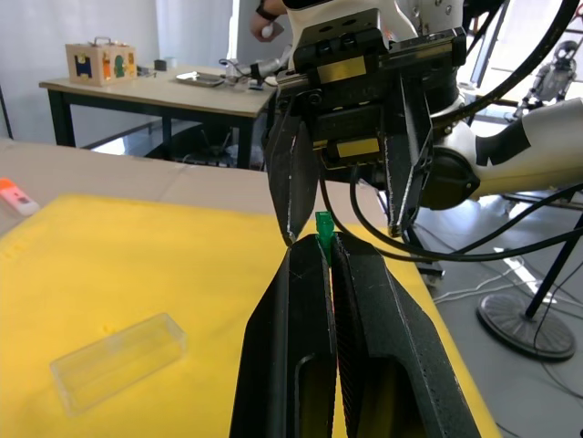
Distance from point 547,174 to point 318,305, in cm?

30.8 centimeters

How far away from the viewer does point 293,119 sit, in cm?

16.0 centimeters

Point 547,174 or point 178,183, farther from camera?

point 178,183

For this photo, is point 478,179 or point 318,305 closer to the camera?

point 318,305

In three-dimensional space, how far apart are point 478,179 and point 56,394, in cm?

37.0 centimeters

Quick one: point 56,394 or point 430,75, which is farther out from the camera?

point 56,394

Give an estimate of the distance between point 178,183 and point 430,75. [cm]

56.4 centimeters

